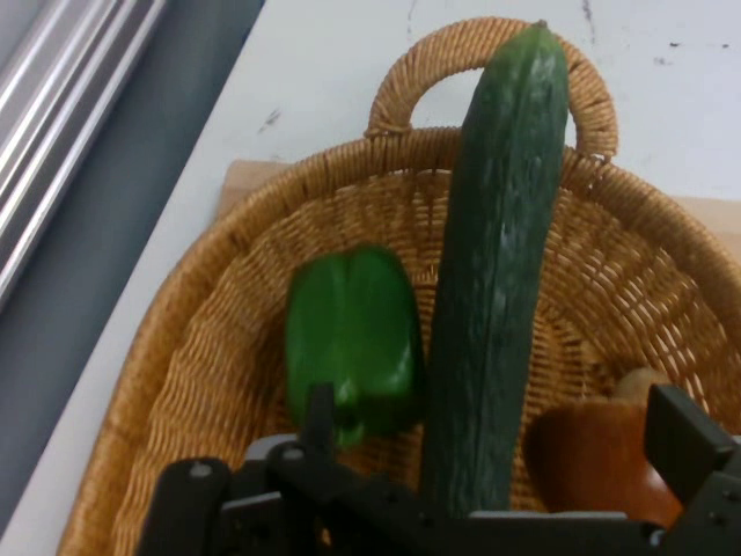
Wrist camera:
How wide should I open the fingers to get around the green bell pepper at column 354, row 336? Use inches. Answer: That'd be about 2.3 in.
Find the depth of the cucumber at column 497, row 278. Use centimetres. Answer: I'd estimate 25.3 cm.
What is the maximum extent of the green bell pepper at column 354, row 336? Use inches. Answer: About 3.4 in, I think.
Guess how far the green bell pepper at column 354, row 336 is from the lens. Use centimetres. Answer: Maybe 28.8 cm.
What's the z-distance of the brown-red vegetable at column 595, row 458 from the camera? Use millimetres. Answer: The camera is 263 mm from the brown-red vegetable at column 595, row 458.
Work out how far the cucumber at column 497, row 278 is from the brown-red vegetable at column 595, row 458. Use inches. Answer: Roughly 3.1 in.
